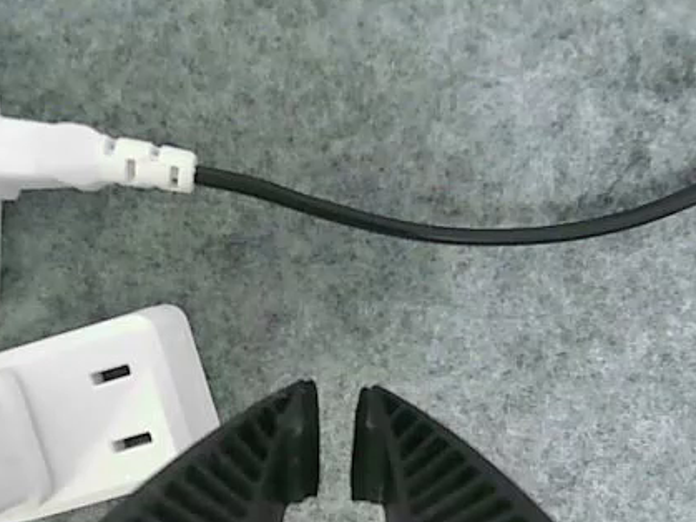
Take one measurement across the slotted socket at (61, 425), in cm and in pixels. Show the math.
True span ≈ 3.0 cm
Edges: (36, 341), (86, 506)
Span in pixels = √((86 - 36)² + (506 - 341)²) = 172 px
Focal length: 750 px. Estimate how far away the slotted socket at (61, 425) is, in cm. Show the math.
Depth = focal length · true span / span in pixels = 750 · 3.0 / 172 = 13.1 cm
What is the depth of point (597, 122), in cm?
15.1
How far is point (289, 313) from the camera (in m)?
0.15
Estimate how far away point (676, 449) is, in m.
0.15
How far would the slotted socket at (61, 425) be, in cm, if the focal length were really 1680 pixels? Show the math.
Depth = focal length · true span / span in pixels = 1680 · 3.0 / 172 = 29.3 cm
